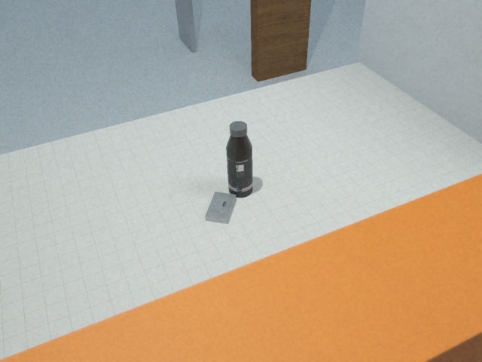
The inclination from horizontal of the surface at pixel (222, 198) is 2°.
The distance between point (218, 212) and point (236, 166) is 3.4 in.
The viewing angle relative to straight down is 49°.
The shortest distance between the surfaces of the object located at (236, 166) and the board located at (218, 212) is 0.2 in.
